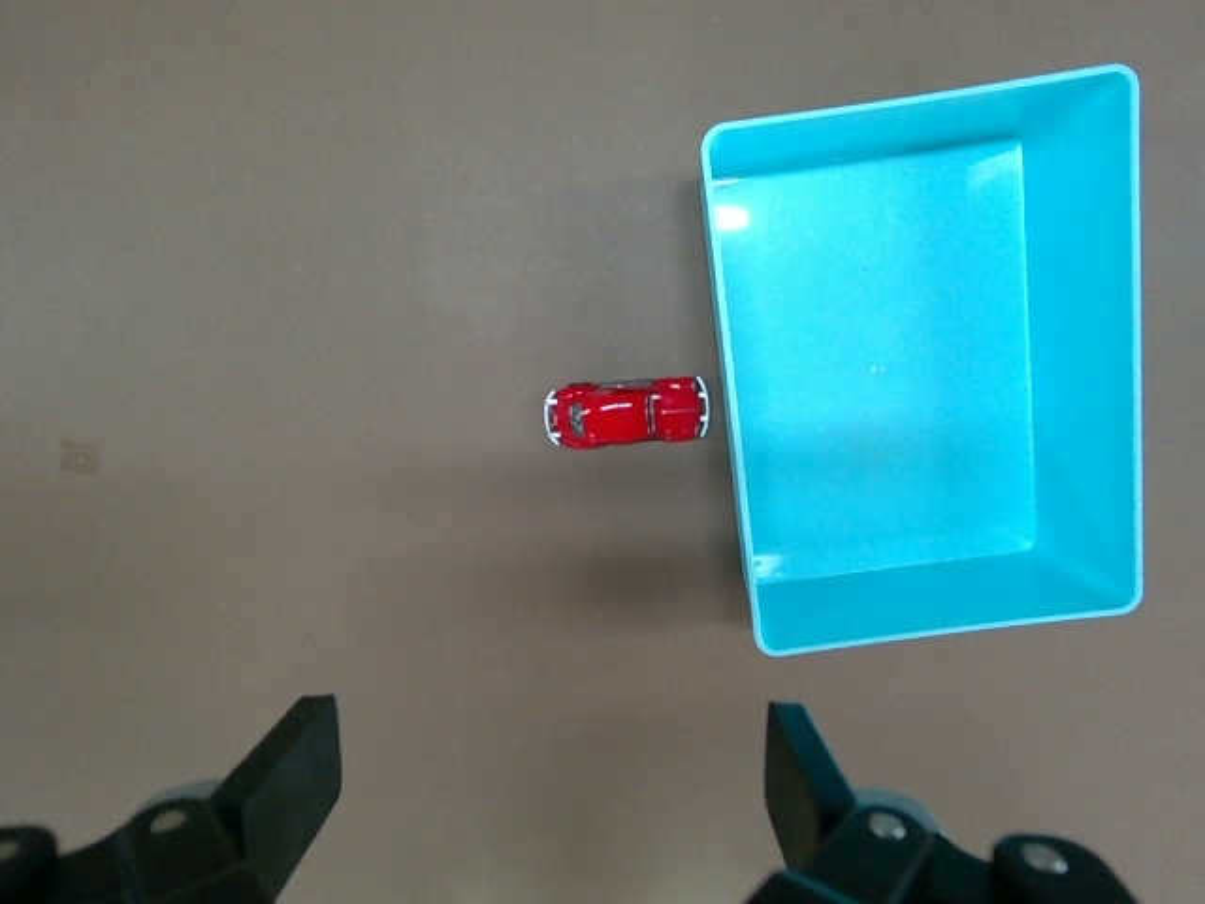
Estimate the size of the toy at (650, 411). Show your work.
Physical size: about 11.6 cm
Endpoints: (544, 419), (708, 408)
Size in pixels = sqrt((708 - 544)^2 + (419 - 408)^2) = 164 px
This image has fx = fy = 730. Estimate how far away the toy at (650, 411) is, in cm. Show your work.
Distance from the camera = focal length * physical size / size in pixels = 730 * 11.6 / 164 = 51.6 cm
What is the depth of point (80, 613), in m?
0.570
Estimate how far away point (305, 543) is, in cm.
55.6
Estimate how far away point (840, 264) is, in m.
0.511
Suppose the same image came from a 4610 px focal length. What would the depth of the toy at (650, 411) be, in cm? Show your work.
Distance from the camera = focal length * physical size / size in pixels = 4610 * 11.6 / 164 = 326.1 cm
